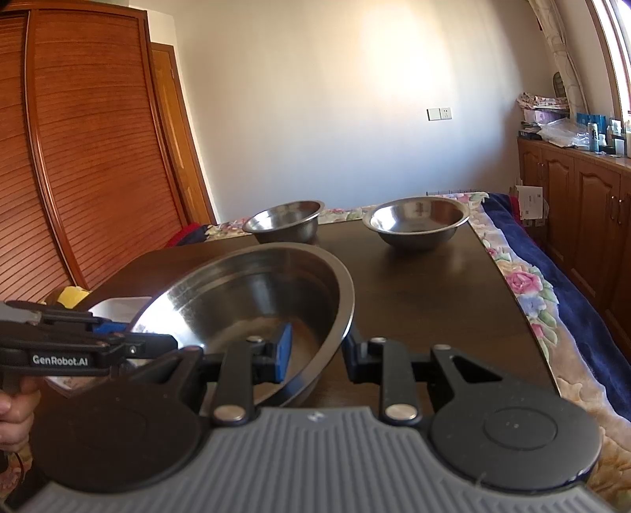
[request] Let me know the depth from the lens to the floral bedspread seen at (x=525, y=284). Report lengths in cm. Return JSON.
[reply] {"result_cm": 59.9}
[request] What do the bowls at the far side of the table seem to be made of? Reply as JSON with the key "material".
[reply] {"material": "stainless steel"}
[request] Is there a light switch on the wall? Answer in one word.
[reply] Yes
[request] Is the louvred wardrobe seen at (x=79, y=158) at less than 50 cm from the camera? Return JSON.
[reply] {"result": false}
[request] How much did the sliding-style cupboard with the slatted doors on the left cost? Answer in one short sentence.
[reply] The photo can't tell me what it cost.
